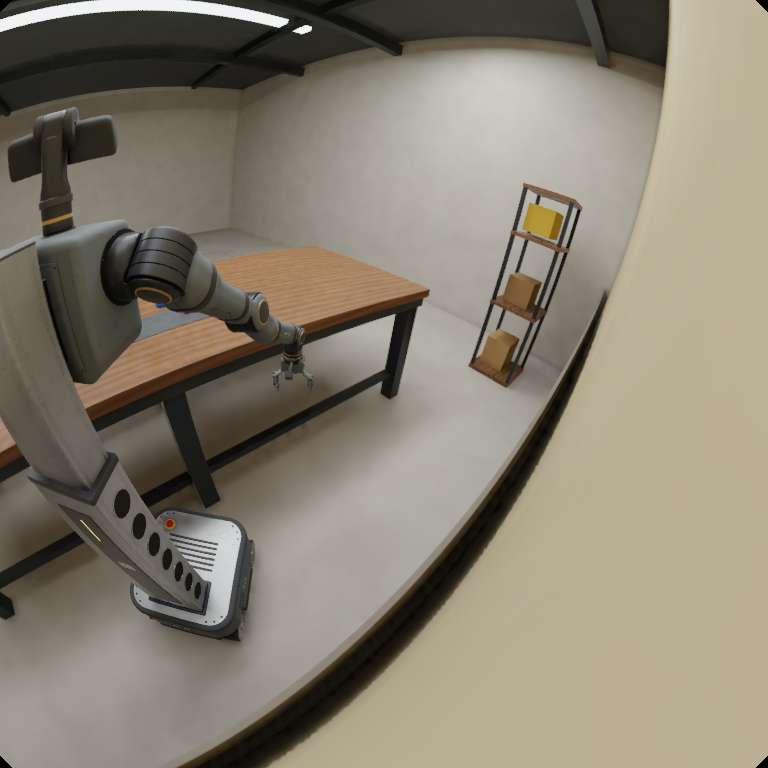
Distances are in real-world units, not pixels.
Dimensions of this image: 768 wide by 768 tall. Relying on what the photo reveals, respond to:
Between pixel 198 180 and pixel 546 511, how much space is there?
795.4cm

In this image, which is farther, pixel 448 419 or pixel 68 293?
pixel 448 419

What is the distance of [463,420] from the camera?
2.167 metres

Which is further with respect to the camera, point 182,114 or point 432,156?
point 182,114

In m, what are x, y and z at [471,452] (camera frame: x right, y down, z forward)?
(0.545, 0.426, 1.926)

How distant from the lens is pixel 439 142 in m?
2.880

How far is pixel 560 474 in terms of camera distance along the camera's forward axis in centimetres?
24.2

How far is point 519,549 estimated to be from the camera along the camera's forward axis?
19.6 centimetres

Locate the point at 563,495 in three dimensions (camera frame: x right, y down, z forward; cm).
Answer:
(11.6, 7.2, 17.8)

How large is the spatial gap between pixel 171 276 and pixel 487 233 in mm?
3335

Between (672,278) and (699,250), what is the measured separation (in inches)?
2.15

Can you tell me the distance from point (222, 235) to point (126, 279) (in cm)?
690.4

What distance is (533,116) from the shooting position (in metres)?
2.130

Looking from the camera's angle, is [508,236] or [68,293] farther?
[508,236]

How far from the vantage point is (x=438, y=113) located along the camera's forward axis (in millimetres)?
2706

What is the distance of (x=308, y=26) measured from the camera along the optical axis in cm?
203.1

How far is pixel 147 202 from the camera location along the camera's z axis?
4.634 m

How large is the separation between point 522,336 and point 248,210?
5991mm

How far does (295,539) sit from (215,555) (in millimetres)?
428

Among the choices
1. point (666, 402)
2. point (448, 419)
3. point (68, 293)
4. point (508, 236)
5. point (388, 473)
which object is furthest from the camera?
point (508, 236)

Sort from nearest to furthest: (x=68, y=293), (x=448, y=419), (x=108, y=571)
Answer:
1. (x=68, y=293)
2. (x=108, y=571)
3. (x=448, y=419)

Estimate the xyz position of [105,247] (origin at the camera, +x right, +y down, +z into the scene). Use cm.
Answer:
(-40.0, -19.6, 31.0)

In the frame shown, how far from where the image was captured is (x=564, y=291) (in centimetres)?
273.2
